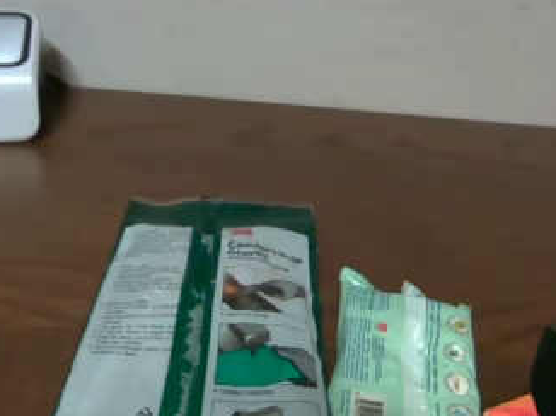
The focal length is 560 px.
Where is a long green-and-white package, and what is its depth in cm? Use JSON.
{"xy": [191, 408], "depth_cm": 26.0}
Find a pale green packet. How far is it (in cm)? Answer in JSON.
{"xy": [405, 386], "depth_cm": 28.0}
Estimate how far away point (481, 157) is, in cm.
54.8
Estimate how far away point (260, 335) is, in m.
0.297
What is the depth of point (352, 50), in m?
0.588
